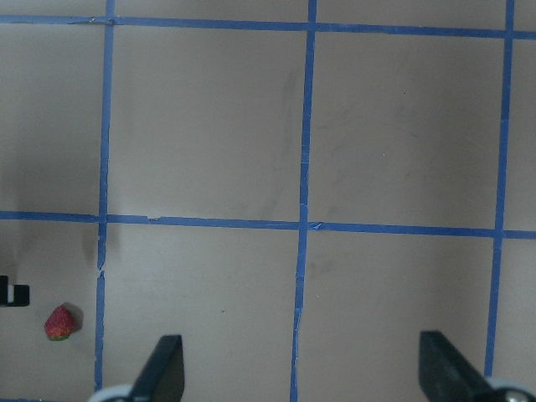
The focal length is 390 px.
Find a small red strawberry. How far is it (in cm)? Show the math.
Location: (60, 324)
Opposite edges: (50, 317), (70, 334)
Apparent size = sqrt((70 - 50)^2 + (334 - 317)^2) = 26 px
Actual size ≈ 3.2 cm
Distance from the camera = focal length * actual size / apparent size = 390 * 3.2 / 26 = 48.0 cm
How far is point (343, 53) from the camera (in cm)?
46.3
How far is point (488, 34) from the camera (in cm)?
46.1
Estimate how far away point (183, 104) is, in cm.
46.7
